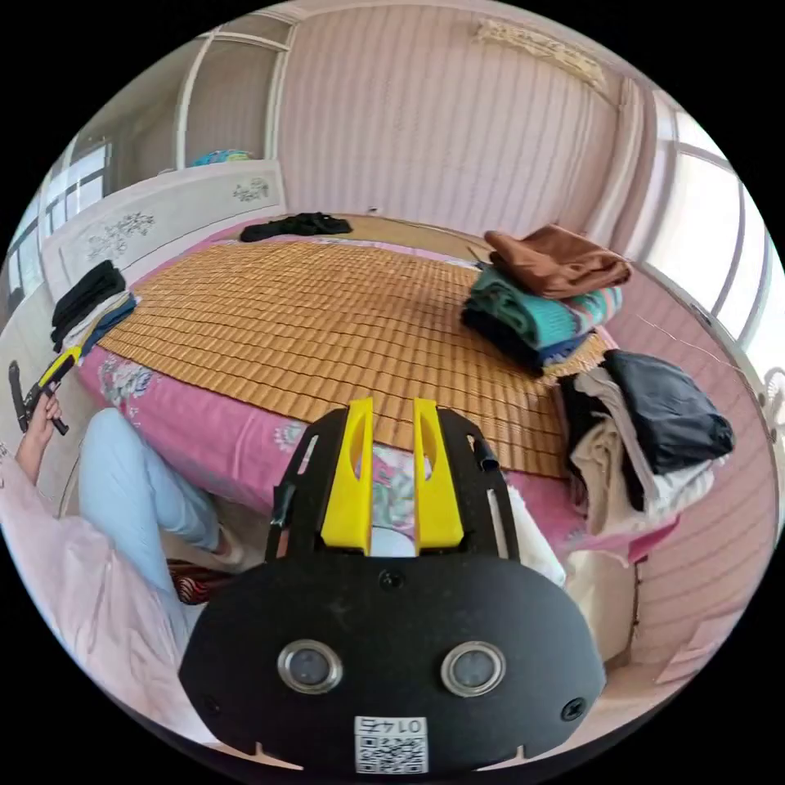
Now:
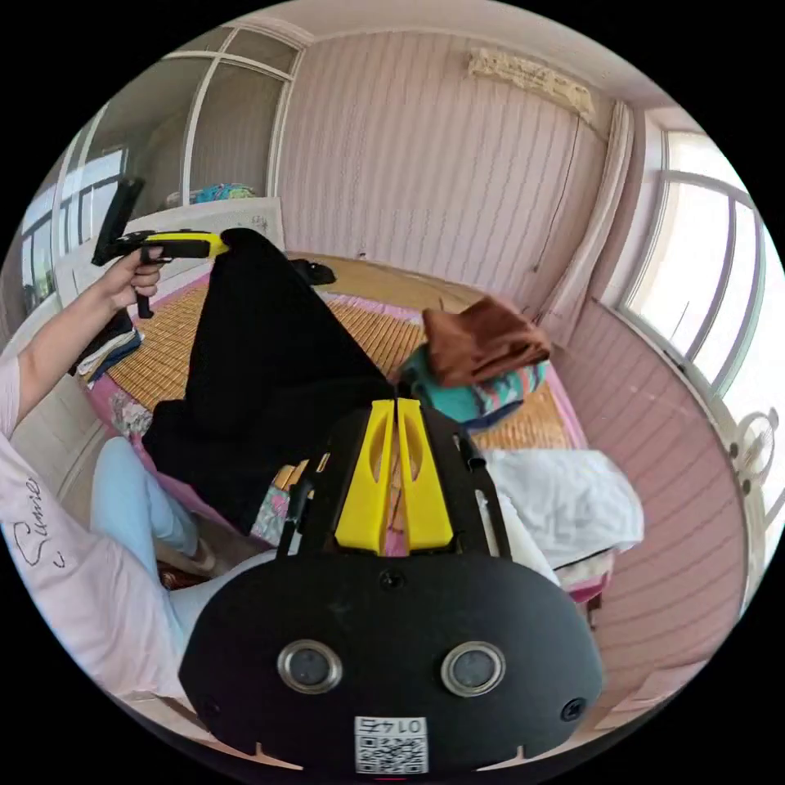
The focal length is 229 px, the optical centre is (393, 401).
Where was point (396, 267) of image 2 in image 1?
[411, 222]
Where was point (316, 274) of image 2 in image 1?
[331, 224]
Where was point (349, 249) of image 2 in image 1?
[358, 206]
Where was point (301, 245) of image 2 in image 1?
[305, 204]
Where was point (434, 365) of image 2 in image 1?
[526, 275]
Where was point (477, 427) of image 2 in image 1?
[562, 355]
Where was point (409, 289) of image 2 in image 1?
[432, 238]
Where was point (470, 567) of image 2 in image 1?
on the gripper
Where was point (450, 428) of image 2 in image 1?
on the gripper
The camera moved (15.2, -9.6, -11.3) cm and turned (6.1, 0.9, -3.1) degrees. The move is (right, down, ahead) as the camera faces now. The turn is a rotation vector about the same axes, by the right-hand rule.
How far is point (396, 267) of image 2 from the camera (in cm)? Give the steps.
Match in image 1: (411, 222)
Lens distortion: too large to triangulate
Depth ≈ 163.6 cm
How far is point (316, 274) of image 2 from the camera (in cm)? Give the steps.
Match in image 1: (331, 224)
Lens distortion: too large to triangulate
Depth ≈ 112.9 cm
